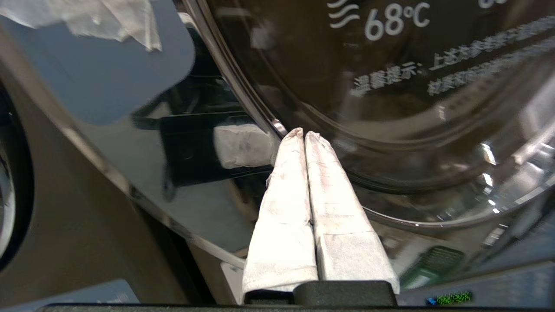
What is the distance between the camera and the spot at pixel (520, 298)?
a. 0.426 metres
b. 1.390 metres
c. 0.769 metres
a
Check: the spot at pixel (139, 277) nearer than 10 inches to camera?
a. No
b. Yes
a
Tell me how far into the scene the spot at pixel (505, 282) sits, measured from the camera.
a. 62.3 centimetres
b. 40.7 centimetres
b
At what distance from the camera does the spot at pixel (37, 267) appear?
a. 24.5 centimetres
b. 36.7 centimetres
b
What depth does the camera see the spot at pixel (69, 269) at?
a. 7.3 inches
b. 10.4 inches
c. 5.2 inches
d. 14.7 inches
d
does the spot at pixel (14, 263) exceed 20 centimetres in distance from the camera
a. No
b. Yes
b
